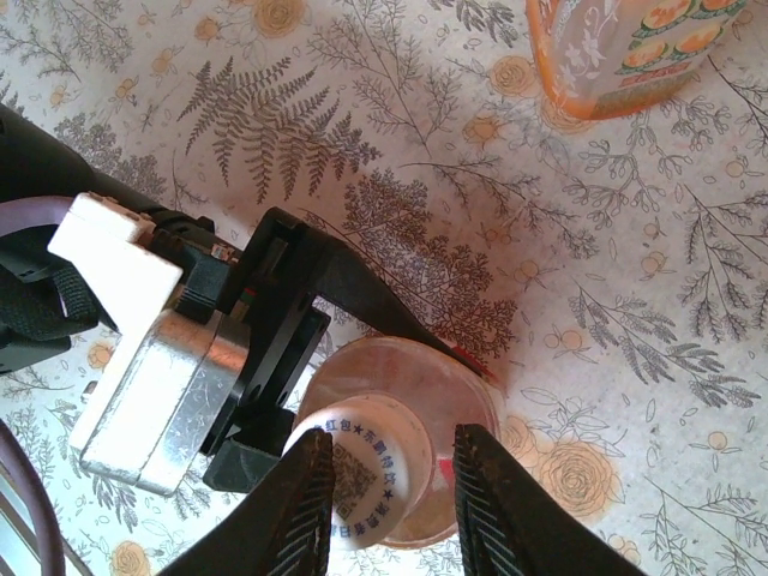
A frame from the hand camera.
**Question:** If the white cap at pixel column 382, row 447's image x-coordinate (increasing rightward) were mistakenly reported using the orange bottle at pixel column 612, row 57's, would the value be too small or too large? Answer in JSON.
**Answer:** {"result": "too large"}

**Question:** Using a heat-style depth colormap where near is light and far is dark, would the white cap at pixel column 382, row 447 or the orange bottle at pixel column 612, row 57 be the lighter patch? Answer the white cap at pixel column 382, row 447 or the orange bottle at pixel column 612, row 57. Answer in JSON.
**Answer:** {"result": "the white cap"}

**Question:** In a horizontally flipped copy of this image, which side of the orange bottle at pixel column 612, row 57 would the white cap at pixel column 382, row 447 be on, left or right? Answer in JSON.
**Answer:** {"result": "right"}

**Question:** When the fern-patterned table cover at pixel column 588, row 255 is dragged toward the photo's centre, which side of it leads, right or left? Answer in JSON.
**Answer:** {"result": "left"}

